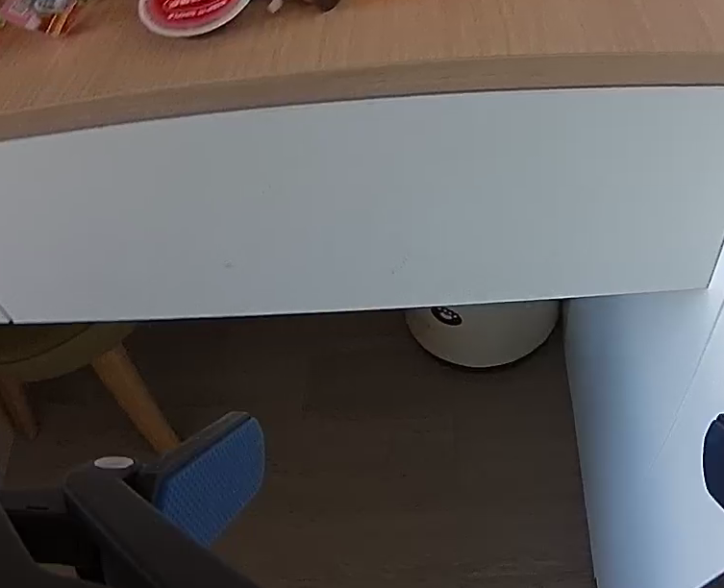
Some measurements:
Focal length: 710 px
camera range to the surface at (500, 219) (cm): 37.0
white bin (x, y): (483, 337)
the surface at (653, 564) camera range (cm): 58.2
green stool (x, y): (40, 356)
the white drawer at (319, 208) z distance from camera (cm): 36.9
